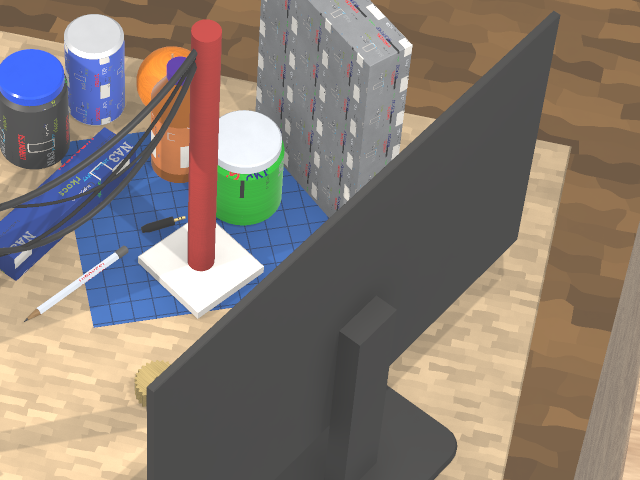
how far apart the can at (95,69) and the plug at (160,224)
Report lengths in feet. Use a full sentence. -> The Euclidean distance from the can at (95,69) to the plug at (160,224) measures 0.6 feet.
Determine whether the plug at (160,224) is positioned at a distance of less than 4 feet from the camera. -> No
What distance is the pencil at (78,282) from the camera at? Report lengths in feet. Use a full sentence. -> From the look of it, the pencil at (78,282) is 8.8 feet from the camera.
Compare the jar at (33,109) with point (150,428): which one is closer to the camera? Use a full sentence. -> In this photo, of the jar at (33,109) and point (150,428), the one closer to the camera is point (150,428).
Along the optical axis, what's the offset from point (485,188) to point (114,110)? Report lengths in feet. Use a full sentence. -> The additional distance from the camera to point (114,110), beyond point (485,188), is 1.2 feet.
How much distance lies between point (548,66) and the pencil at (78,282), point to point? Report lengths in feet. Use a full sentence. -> The Euclidean distance from point (548,66) to the pencil at (78,282) measures 2.0 feet.
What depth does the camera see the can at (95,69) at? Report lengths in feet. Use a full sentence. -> The distance from the camera to the can at (95,69) is 9.0 feet.
